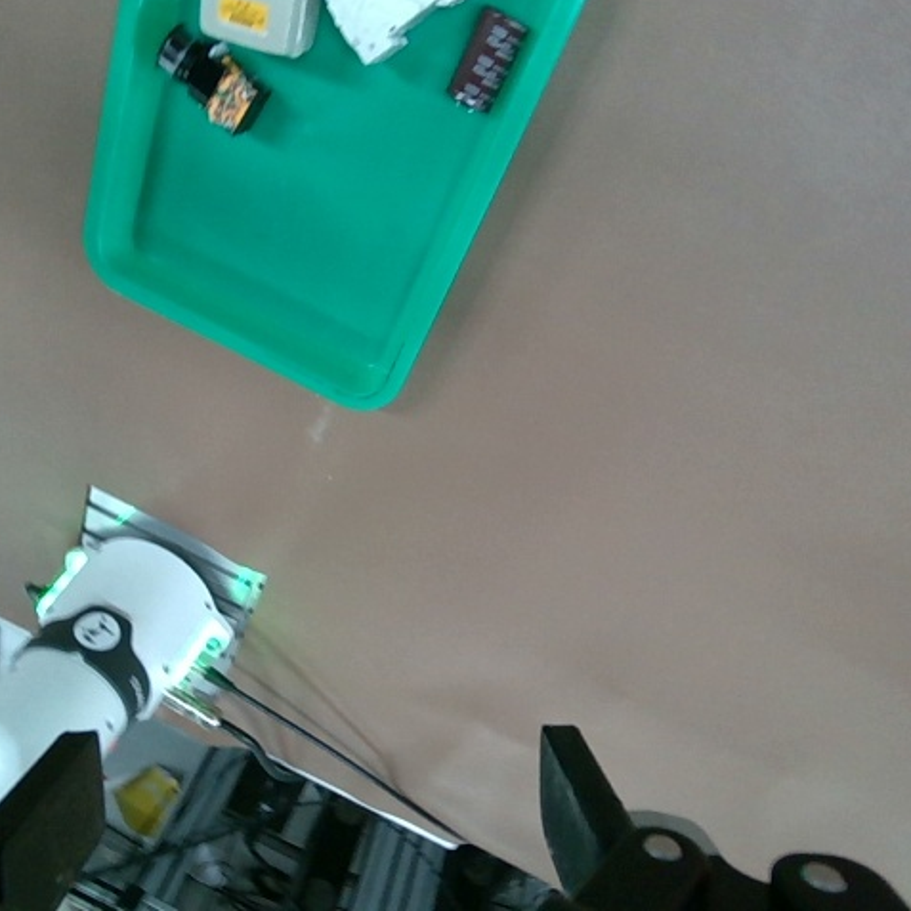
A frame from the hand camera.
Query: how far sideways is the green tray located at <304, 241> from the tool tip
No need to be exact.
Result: left 4 centimetres
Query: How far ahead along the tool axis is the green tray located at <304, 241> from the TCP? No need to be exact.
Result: ~39 centimetres
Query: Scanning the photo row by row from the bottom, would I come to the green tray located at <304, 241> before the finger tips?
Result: no
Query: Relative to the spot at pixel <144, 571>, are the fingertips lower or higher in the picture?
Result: lower
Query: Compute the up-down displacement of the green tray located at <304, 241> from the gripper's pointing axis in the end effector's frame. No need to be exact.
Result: up 19 centimetres
